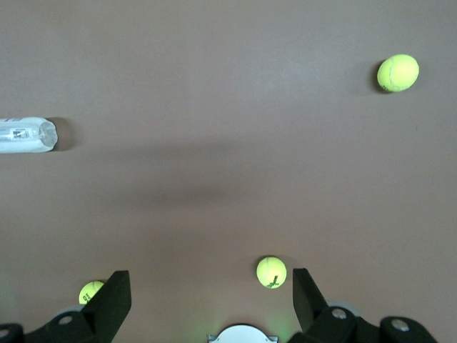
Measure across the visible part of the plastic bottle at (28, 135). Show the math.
True span ≈ 7.3 cm
Edges: (28, 117), (28, 152)
Apparent span = 152 - 117 = 35 px
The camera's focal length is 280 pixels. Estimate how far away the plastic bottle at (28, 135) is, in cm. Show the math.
Depth = focal length · true span / apparent span = 280 · 7.3 / 35 = 58.4 cm
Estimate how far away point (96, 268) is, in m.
0.71
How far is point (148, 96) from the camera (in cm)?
58.8
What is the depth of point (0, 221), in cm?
68.9
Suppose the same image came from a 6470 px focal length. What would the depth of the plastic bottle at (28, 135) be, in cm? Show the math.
Depth = focal length · true span / apparent span = 6470 · 7.3 / 35 = 1349.5 cm
